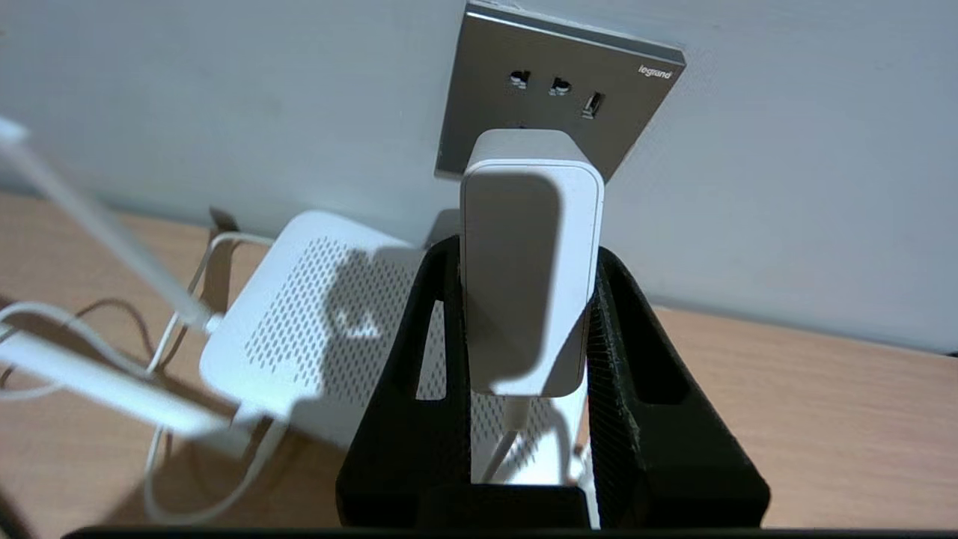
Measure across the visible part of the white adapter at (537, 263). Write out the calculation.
True size ≈ 2.9 cm
Endpoints: (460, 263), (596, 263)
Size in pixels = 596 − 460 = 136 px
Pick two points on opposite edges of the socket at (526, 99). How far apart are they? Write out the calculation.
True size ≈ 9.1 cm
Endpoints: (450, 85), (647, 123)
Size in pixels = √((647 − 450)² + (123 − 85)²) = 201 px
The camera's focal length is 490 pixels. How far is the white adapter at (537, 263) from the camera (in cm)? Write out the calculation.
Distance = focal length × true size / size in pixels = 490 × 2.9 / 136 = 10.4 cm
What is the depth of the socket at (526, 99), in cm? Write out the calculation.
Distance = focal length × true size / size in pixels = 490 × 9.1 / 201 = 22.2 cm
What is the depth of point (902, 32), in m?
0.188
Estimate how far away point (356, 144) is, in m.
0.242
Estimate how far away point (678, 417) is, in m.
0.075
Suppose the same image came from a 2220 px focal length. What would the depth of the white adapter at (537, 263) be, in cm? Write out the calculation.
Distance = focal length × true size / size in pixels = 2220 × 2.9 / 136 = 47.3 cm
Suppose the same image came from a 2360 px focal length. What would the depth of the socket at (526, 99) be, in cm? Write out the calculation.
Distance = focal length × true size / size in pixels = 2360 × 9.1 / 201 = 106.8 cm
